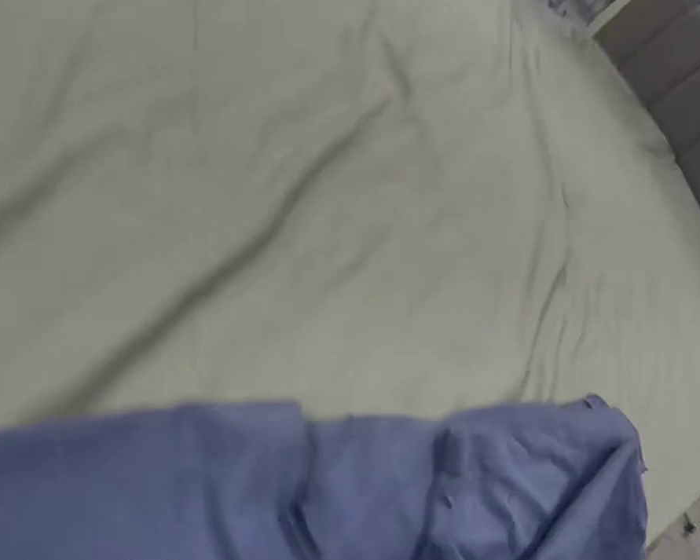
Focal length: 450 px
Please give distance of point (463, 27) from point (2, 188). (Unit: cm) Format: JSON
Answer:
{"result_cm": 62.5}
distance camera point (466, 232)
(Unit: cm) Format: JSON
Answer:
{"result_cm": 35.5}
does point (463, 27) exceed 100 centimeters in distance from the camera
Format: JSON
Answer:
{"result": false}
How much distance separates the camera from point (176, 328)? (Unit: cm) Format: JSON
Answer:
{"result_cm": 21.7}
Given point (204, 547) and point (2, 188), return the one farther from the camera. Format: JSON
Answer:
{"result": "point (2, 188)"}
